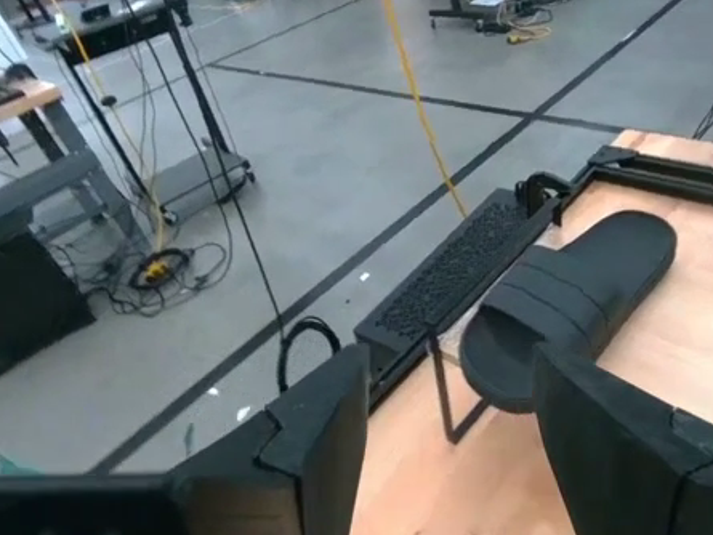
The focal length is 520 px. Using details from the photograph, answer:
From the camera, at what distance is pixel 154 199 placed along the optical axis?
277.4 centimetres

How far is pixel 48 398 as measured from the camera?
199.8 centimetres

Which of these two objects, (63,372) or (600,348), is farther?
(63,372)

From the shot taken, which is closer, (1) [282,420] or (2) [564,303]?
(1) [282,420]

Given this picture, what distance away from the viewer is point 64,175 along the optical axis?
2.335 meters

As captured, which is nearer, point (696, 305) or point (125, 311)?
point (696, 305)

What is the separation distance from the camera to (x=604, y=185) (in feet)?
2.578

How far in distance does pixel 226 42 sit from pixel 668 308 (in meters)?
5.460

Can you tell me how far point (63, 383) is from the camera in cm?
204.3

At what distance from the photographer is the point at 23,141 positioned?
8.557 feet

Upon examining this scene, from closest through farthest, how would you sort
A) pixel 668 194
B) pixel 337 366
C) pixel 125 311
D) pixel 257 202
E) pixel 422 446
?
pixel 337 366 < pixel 422 446 < pixel 668 194 < pixel 125 311 < pixel 257 202

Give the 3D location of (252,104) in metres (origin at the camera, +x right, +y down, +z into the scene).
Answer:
(-0.758, -1.203, 3.953)

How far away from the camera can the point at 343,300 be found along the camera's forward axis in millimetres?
2041

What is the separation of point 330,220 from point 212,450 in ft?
8.097

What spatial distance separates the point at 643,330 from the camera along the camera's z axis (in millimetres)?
390

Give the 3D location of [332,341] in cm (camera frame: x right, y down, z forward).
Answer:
(-7.1, 23.5, 164.0)

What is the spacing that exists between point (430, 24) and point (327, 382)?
5.035 m

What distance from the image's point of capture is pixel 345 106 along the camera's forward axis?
140.16 inches

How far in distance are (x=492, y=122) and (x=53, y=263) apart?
226.9cm

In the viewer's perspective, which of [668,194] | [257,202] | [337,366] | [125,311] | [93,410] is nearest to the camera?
[337,366]

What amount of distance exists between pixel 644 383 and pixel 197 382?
1.740 metres

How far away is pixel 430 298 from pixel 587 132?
1987 mm

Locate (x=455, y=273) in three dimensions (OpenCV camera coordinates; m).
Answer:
(0.220, 0.012, 1.124)
